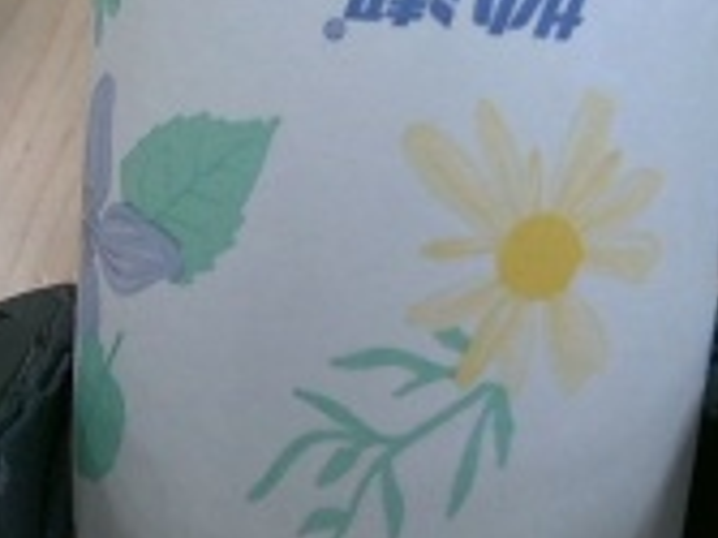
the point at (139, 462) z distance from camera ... 3.0 in
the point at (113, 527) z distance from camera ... 3.2 in
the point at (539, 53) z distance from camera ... 2.7 in
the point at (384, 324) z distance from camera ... 2.8 in
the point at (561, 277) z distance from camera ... 2.8 in
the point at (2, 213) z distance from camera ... 8.9 in
